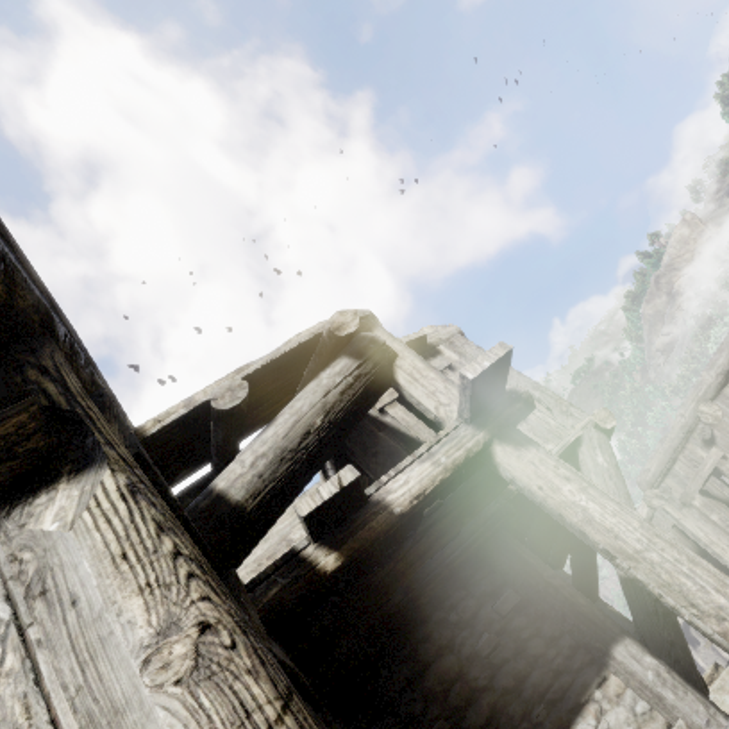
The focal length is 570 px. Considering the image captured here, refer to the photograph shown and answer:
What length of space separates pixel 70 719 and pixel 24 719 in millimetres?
106

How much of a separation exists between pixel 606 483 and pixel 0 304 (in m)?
6.42

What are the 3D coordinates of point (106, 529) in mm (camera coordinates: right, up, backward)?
(-666, -439, -1625)

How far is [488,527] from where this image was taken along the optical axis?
20.0 feet

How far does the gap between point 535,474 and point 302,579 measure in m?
1.89

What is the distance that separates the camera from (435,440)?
4.61 meters

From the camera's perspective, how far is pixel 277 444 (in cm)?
467

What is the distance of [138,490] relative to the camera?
182 centimetres

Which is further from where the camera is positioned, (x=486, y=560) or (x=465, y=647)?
(x=486, y=560)

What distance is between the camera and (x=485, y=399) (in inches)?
181

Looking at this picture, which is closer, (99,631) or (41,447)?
(99,631)

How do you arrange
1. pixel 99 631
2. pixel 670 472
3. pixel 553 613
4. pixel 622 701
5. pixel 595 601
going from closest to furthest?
pixel 99 631 → pixel 622 701 → pixel 553 613 → pixel 595 601 → pixel 670 472

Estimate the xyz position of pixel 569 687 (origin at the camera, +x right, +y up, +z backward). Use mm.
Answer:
(1973, -3080, -5235)

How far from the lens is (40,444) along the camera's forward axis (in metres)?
1.86

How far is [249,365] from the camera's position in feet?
16.5

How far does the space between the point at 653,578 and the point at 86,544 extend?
11.9 feet

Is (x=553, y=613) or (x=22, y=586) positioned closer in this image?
(x=22, y=586)

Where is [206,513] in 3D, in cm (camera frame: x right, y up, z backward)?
(-110, -108, -432)

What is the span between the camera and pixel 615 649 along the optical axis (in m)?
5.30

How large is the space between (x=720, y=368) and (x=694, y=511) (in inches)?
114

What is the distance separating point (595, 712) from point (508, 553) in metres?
1.66

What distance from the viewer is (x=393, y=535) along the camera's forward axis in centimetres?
507

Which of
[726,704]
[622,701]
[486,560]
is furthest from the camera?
[726,704]
